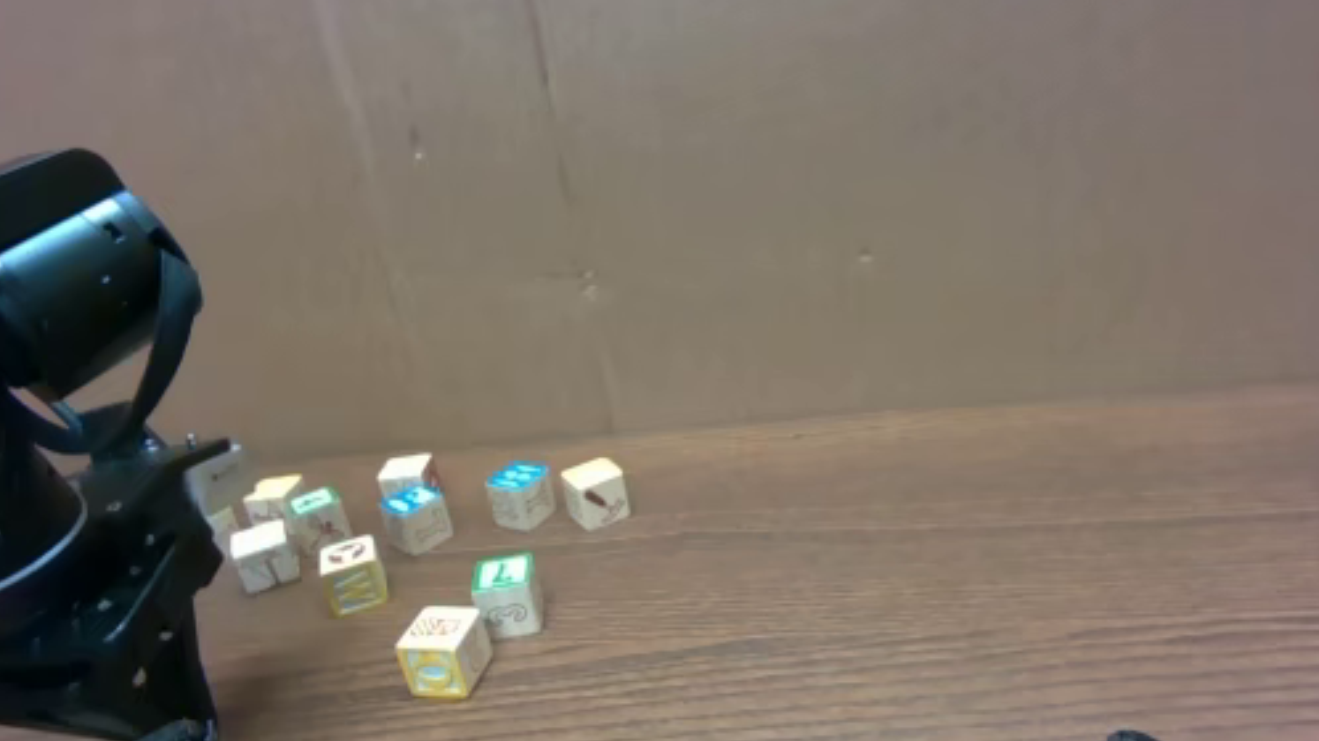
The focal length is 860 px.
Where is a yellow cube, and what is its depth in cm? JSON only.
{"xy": [446, 649], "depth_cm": 38.9}
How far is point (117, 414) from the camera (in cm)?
31.4
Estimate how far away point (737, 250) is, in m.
0.586
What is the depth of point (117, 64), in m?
0.595
